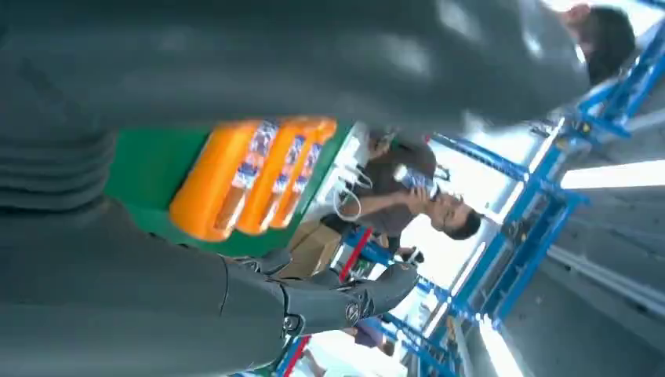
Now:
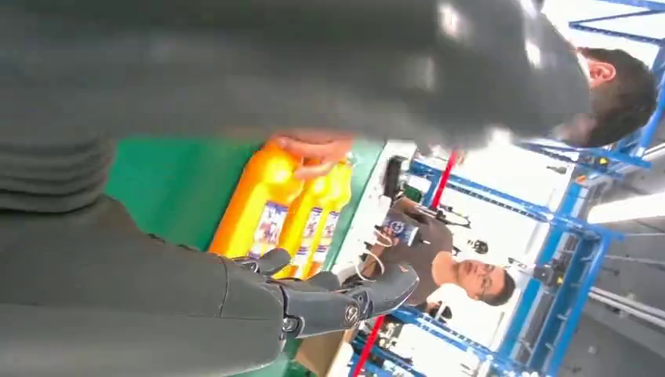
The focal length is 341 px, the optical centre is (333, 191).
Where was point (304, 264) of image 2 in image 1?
[282, 192]
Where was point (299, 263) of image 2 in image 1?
[277, 190]
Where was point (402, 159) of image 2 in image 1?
hidden
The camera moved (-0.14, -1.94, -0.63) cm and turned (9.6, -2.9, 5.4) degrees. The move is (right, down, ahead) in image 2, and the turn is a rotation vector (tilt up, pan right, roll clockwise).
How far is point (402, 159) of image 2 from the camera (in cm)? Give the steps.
In image 1: hidden, so can't triangulate
Estimated depth ≈ 123.0 cm
